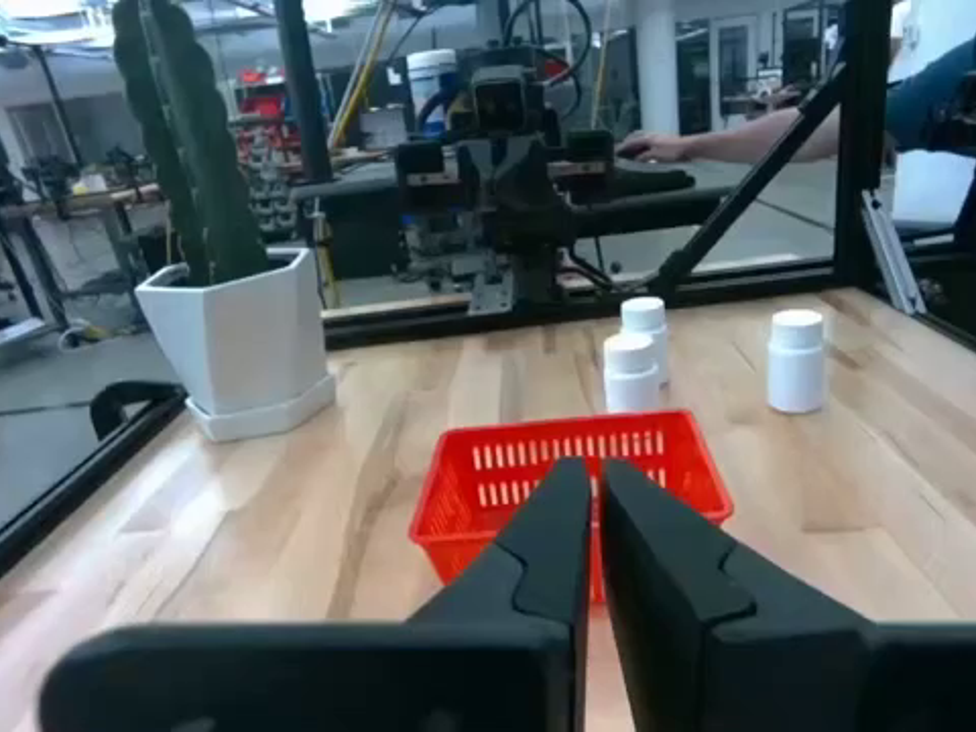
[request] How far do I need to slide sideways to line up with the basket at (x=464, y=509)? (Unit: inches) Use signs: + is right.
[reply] -2.1
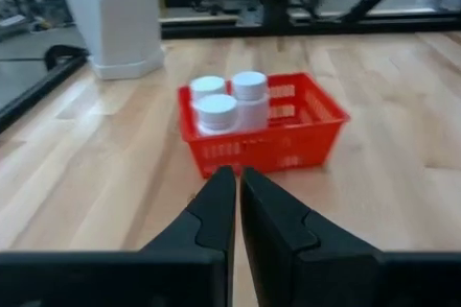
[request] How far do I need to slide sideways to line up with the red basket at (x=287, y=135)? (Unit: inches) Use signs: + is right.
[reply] 2.5
